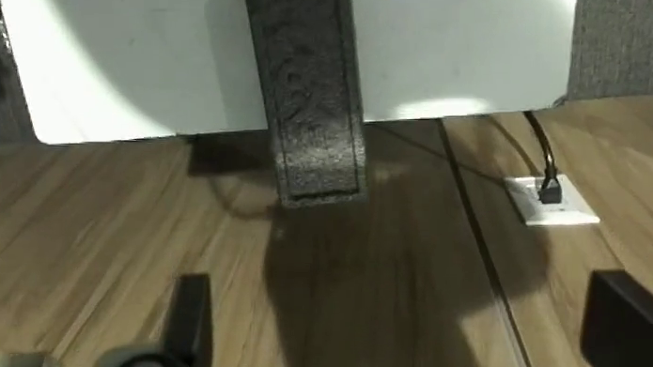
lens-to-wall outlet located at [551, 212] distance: 86 centimetres
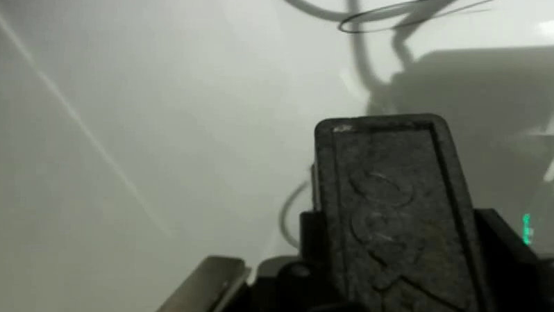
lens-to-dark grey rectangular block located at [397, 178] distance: 16 centimetres
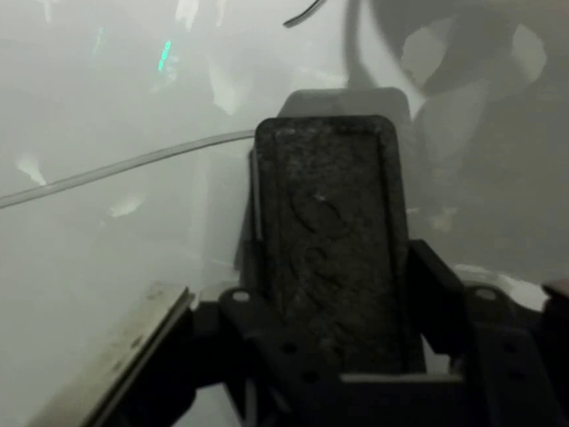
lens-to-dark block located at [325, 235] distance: 16 centimetres
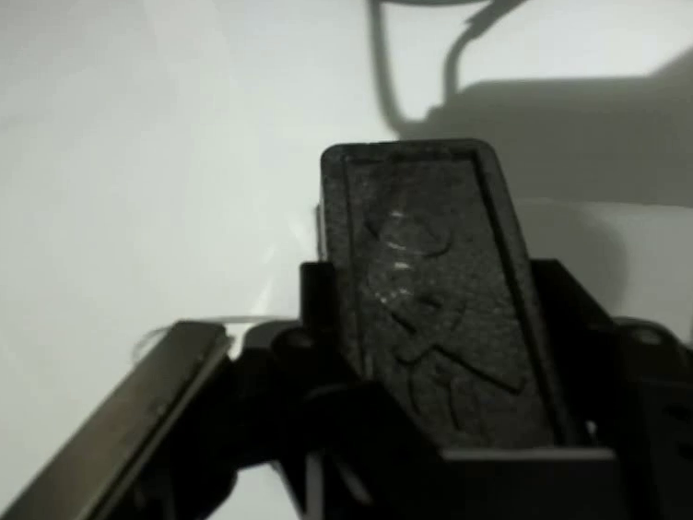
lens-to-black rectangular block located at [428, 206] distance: 17 centimetres
